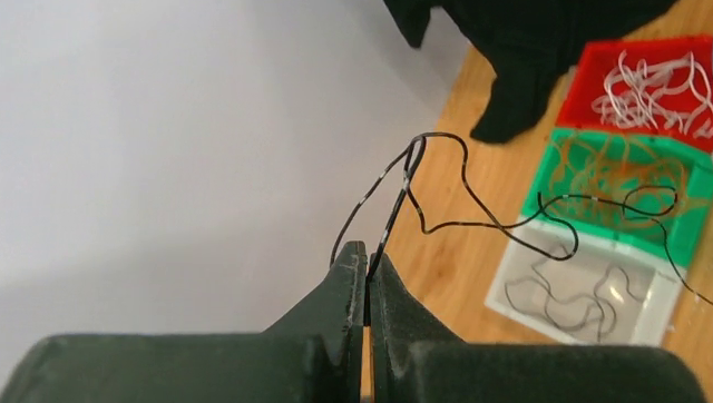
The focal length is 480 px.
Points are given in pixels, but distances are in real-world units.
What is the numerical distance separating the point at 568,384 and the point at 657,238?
0.589m

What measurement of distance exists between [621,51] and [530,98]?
137mm

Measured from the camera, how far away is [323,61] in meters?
0.741

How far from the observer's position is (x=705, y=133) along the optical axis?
19.57 inches

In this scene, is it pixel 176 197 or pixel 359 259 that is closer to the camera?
pixel 359 259

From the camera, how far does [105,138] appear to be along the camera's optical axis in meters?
0.601

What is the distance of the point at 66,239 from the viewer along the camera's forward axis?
603mm

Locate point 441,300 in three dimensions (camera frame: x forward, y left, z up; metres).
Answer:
(0.744, -0.132, -0.152)

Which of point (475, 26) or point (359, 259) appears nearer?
point (359, 259)

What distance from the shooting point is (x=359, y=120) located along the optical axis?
802 mm

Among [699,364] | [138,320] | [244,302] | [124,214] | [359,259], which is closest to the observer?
[359,259]

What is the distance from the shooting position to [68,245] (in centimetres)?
60.5

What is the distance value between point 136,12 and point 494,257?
574mm

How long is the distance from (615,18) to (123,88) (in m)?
0.664

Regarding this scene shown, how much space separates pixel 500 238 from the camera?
2.289 ft

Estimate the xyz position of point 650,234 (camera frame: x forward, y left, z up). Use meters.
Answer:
(0.533, -0.334, -0.037)

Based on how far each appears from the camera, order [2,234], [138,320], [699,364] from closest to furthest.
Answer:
[699,364] → [2,234] → [138,320]

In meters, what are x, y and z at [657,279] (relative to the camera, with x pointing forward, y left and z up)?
(0.486, -0.312, -0.081)

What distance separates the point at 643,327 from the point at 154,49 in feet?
2.128

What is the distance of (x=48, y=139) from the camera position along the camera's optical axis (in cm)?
56.8

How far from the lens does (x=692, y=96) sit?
0.549 metres

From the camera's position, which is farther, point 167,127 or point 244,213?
point 244,213

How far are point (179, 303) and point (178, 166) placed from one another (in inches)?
7.89
